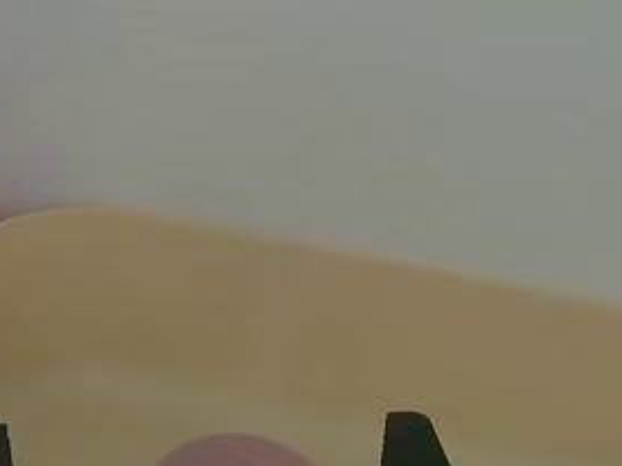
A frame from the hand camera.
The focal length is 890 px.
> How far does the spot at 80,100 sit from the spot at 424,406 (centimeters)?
15.9 centimeters.
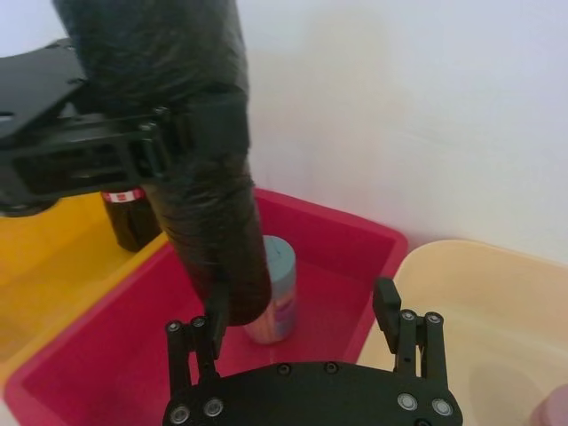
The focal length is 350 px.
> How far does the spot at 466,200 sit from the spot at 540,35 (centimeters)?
11.1 centimeters.
